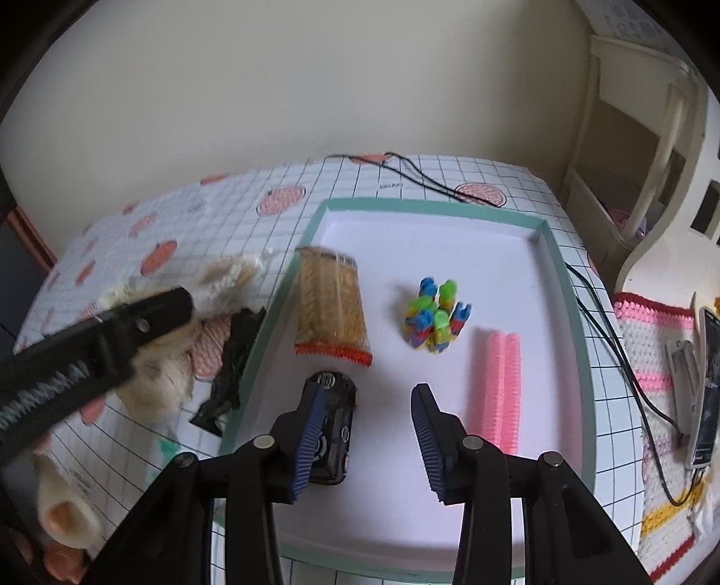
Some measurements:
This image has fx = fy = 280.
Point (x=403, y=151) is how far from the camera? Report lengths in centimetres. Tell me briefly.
Roughly 39.9 centimetres.
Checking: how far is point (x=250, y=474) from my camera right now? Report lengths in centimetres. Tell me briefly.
6.1 centimetres, roughly.
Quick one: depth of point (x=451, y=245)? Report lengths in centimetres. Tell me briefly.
It's roughly 24.6 centimetres from the lens.
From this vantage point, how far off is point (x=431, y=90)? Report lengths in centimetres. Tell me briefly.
It's 30.3 centimetres away.
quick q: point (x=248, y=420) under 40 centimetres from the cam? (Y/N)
Y.
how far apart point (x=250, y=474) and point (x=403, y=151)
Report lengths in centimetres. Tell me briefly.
About 47.3 centimetres.
